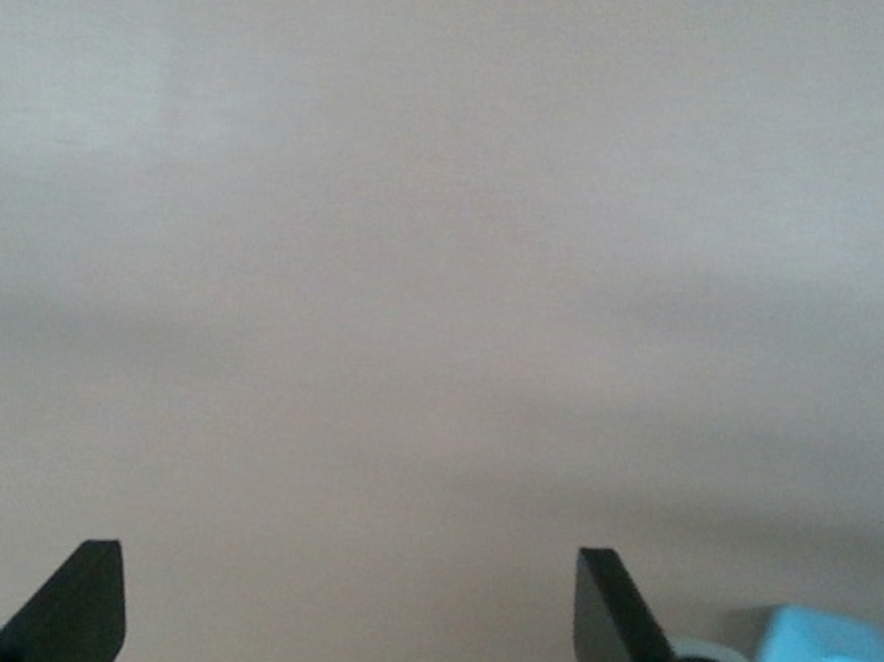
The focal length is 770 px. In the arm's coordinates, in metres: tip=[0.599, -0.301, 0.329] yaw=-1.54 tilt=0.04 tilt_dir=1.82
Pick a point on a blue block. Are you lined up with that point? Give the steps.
Blue block: pixel (813, 653)
Where the gripper would land: (401, 349)
Offset right in the picture ≈ 0.240 m
Offset up in the picture ≈ -0.175 m
Picture right, in the arm's axes = (cos(yaw), sin(yaw)) = (cos(-1.54), sin(-1.54)) = (0.031, -1.000)
Picture up, in the arm's axes = (-sin(yaw), cos(yaw)) = (1.000, 0.031)
Move = offset right × picture right + offset up × picture up = 0.240 × (0.031, -1.000) + (-0.175) × (1.000, 0.031) = (-0.168, -0.245) m
New position = tip + move = (0.599, -0.301) + (-0.168, -0.245) = (0.431, -0.546) m
Length of the move = √((-0.168)² + (-0.245)²) = 0.297 m
Lined up (within 0.02 m)? 0.297 ≥ 0.02, so no
